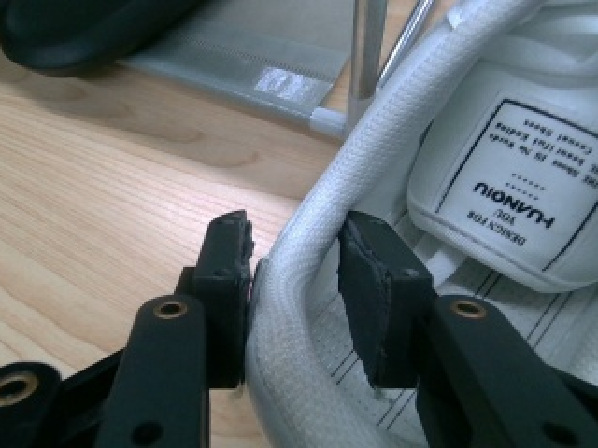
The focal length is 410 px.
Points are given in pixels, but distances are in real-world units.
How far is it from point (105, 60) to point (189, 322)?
0.193 meters

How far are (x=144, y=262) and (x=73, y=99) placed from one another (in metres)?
0.117

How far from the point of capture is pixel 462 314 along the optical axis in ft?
0.234

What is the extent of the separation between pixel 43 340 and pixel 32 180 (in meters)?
0.090

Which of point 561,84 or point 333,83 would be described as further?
point 333,83

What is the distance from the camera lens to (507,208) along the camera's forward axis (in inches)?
4.71

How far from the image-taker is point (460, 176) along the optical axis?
0.421 ft

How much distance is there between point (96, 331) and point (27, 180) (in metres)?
0.100

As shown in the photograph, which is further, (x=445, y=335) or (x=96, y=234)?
(x=96, y=234)

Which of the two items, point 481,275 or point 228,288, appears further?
point 481,275

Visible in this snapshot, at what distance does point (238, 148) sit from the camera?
0.200 metres

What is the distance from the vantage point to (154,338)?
6.0 cm

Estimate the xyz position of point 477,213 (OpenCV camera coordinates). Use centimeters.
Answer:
(5.3, -0.3, 12.6)

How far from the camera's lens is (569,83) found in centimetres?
10.9

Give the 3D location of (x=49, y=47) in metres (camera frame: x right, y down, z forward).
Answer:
(-0.126, -0.090, 0.194)

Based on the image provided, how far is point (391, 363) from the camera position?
79 mm

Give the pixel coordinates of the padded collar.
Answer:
(307, 280)

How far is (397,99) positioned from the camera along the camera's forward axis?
106 mm
